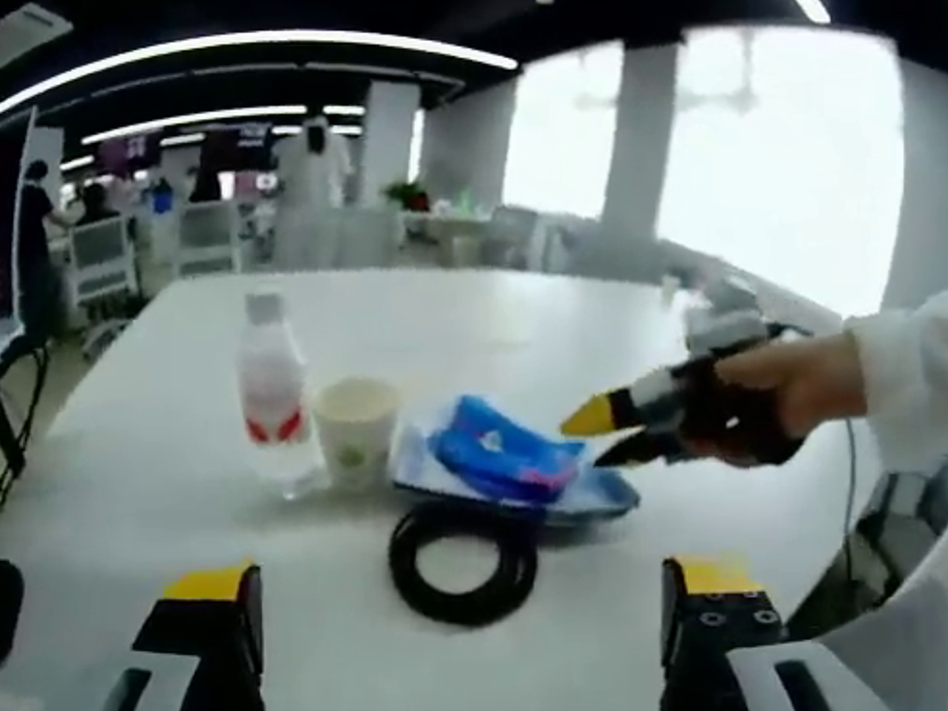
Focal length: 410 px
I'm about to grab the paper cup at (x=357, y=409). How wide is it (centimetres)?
5.9 cm.
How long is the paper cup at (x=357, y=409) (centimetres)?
9.5 cm.
